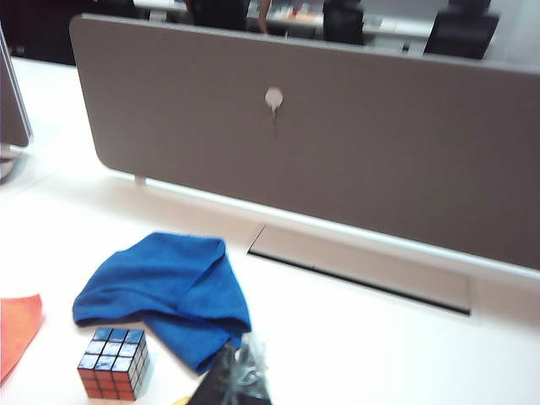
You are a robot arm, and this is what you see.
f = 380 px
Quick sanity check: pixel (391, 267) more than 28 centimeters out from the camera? Yep
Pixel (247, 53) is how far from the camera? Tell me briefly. 62.6 centimeters or so.
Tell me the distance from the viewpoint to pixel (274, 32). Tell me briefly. 359.3 centimeters, roughly.
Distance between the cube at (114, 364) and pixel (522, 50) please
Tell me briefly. My estimate is 331.1 centimeters.
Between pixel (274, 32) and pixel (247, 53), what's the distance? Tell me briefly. ~325.4 centimeters
